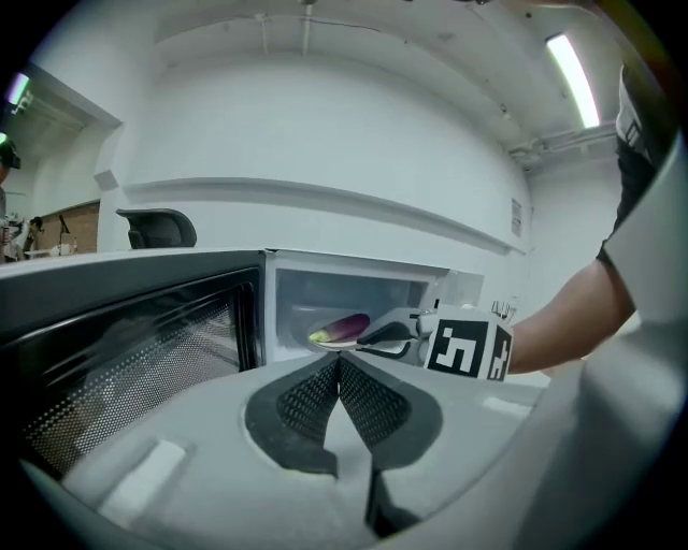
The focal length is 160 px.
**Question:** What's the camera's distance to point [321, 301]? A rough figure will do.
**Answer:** ~56 centimetres

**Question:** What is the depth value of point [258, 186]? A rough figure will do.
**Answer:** ~117 centimetres

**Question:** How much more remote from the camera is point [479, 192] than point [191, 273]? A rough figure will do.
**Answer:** ~139 centimetres

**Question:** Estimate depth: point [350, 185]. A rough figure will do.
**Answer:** ~121 centimetres

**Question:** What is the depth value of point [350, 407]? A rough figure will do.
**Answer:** ~8 centimetres

